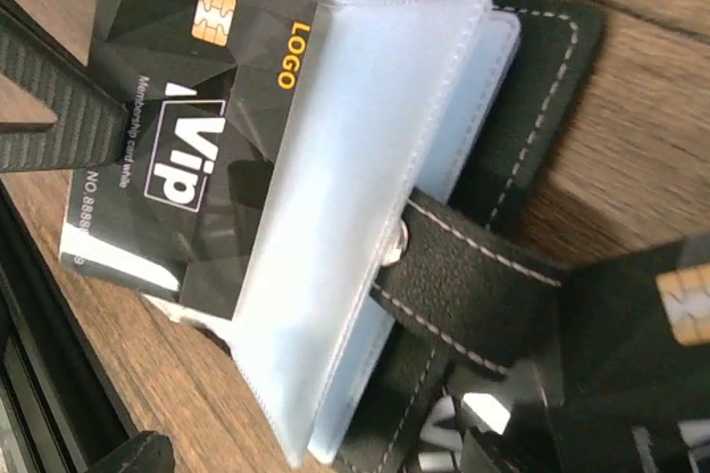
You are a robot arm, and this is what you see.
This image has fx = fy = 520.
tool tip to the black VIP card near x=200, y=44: 0.10 m
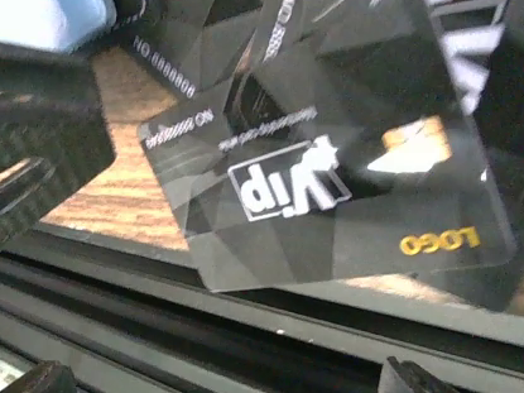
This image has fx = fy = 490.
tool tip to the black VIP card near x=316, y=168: 0.05 m
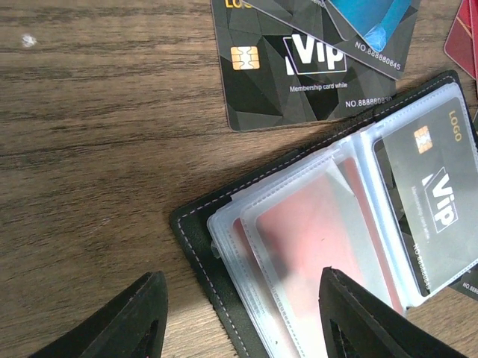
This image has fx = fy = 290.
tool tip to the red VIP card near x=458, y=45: 0.16 m
